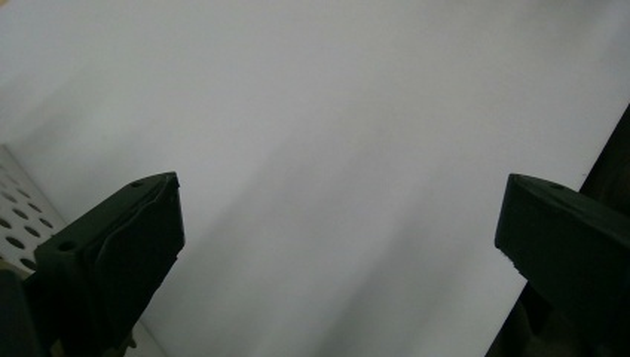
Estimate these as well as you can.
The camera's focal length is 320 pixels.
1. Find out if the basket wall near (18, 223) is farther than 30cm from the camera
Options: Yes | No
No
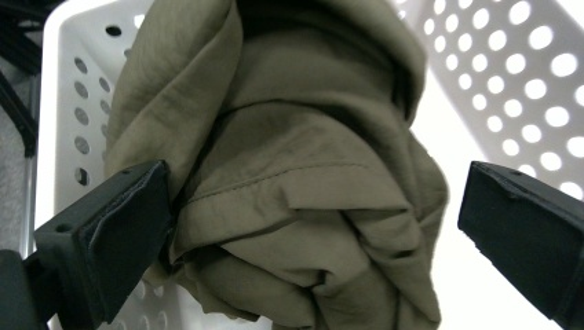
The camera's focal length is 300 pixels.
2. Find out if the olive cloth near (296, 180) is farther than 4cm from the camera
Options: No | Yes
Yes
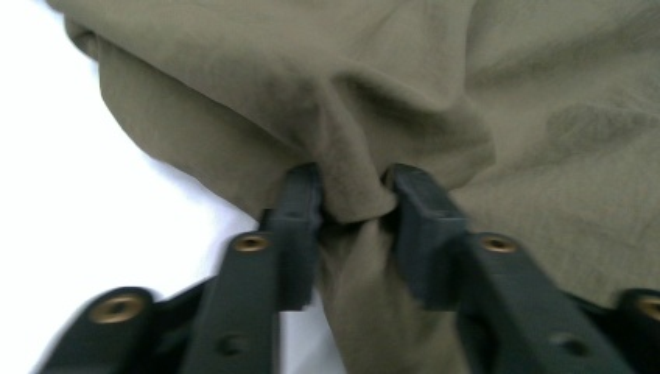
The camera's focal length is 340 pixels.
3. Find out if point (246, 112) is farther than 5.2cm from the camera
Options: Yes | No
Yes
